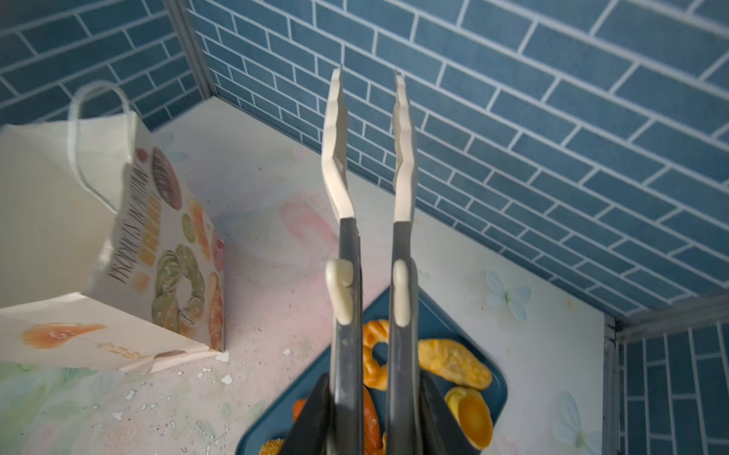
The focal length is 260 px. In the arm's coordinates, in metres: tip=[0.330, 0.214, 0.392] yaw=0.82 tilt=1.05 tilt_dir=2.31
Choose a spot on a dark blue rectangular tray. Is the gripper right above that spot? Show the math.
Dark blue rectangular tray: at (272, 427)
Spot straight below the gripper: (368, 385)
Offset right in the picture ≈ -0.092 m
Offset up in the picture ≈ -0.019 m
Picture right, in the arm's axes = (cos(yaw), sin(yaw)) = (cos(0.82), sin(0.82)) = (0.682, 0.731)
Picture up, in the arm's axes = (-sin(yaw), cos(yaw)) = (-0.731, 0.682)
Move = offset right × picture right + offset up × picture up = -0.092 × (0.682, 0.731) + (-0.019) × (-0.731, 0.682) = (-0.049, -0.080) m
Target = tip + move = (0.330, 0.214) + (-0.049, -0.080) = (0.281, 0.134) m
Distance to move = √((-0.049)² + (-0.080)²) = 0.094 m
Lined up (within 0.02 m)? 0.094 ≥ 0.02, so no
